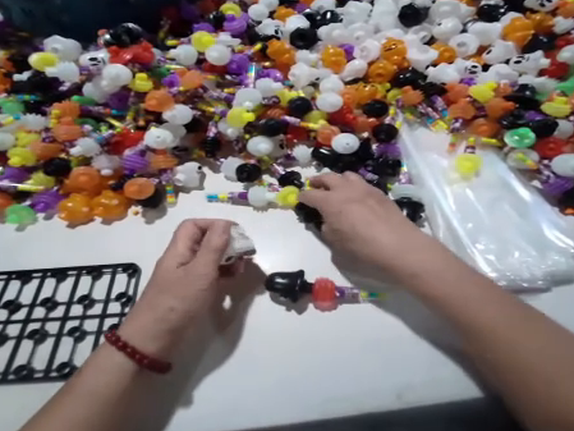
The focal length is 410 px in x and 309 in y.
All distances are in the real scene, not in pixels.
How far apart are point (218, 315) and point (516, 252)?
300 millimetres

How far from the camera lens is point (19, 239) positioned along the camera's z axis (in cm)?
48.7

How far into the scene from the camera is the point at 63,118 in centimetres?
44.5

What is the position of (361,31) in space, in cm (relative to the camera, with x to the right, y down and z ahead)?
(10.3, -33.3, 50.5)

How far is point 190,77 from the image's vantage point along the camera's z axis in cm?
44.3

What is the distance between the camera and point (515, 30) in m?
0.49

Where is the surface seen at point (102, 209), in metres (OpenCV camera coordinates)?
(-0.209, -0.011, 0.467)

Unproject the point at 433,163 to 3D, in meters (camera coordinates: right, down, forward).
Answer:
(0.177, -0.084, 0.480)

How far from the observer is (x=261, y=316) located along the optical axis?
41.6 cm

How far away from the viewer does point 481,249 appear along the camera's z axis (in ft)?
1.35

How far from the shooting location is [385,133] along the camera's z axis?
0.47 meters

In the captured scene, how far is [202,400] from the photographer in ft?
1.25

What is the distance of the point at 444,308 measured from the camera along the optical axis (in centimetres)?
33.0

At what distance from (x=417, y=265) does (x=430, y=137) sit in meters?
0.26
